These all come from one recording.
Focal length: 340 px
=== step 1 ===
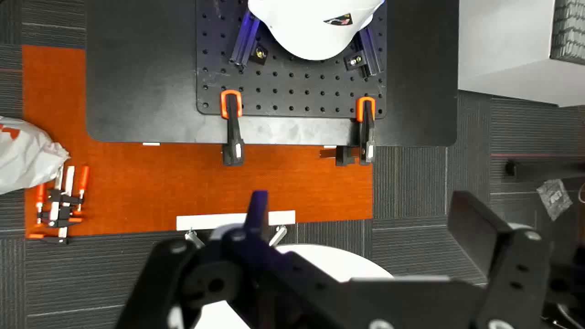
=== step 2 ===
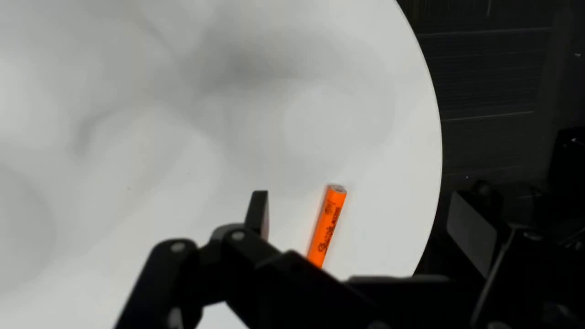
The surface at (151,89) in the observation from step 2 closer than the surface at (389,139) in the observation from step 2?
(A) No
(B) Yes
B
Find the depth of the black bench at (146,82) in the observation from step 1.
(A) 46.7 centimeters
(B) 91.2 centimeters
A
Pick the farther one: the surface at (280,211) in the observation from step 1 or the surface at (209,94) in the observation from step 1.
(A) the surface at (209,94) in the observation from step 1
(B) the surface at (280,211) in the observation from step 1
B
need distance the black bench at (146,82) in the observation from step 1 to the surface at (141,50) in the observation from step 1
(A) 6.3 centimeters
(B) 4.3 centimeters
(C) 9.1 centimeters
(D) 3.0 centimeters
B
